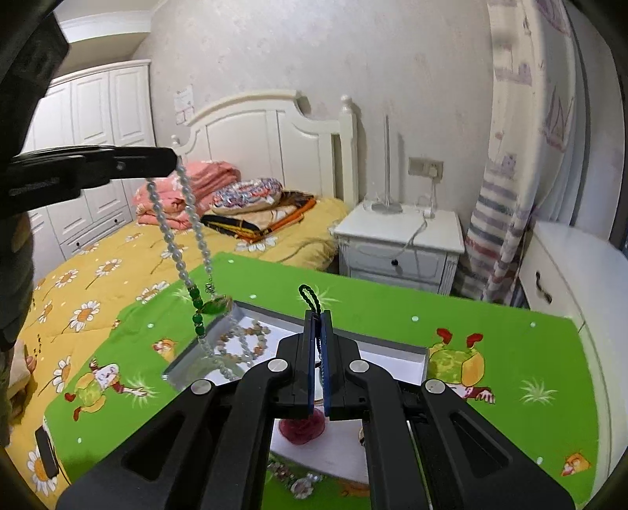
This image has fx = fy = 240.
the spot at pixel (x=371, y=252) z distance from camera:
37.3 inches
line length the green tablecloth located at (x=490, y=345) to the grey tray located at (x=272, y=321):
12.8 inches
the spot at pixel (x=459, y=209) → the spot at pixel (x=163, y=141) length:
96.2 inches
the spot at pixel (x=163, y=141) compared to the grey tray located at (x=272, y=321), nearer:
the grey tray located at (x=272, y=321)
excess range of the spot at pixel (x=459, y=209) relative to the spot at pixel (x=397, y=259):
5.6 inches
